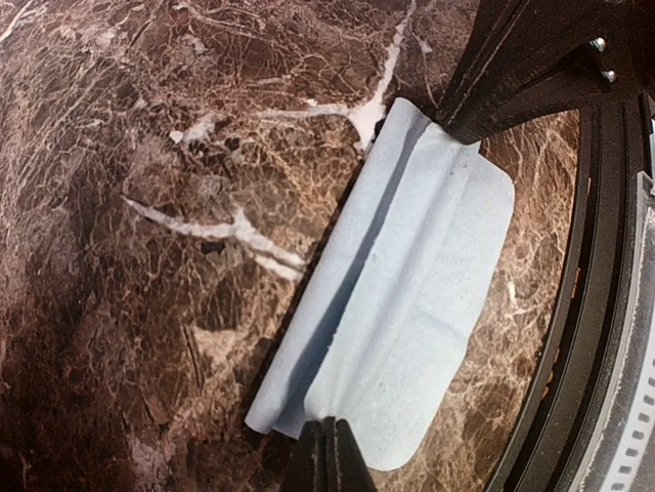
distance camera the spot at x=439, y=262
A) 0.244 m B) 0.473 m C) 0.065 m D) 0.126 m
D
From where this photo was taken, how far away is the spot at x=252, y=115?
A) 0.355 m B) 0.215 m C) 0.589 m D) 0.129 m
D
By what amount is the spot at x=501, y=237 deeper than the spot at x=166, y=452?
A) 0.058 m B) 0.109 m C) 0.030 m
C
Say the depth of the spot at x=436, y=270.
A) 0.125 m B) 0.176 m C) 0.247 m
A
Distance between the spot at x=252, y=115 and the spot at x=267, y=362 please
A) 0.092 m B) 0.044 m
A
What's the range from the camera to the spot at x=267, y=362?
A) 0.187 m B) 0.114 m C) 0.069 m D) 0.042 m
B
